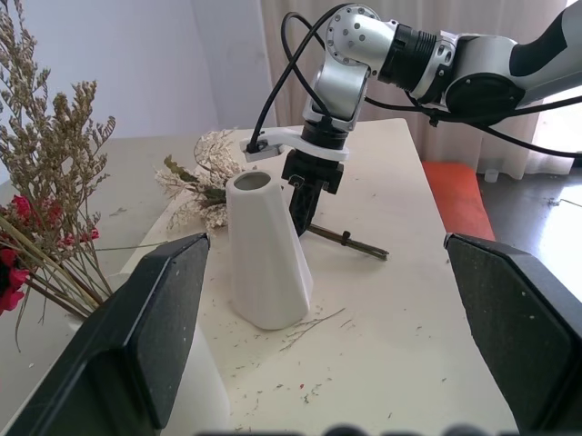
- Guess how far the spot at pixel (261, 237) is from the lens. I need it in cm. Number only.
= 28.5
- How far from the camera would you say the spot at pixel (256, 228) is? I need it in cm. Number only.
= 28.1
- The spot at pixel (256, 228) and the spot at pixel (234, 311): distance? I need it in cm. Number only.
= 12.2
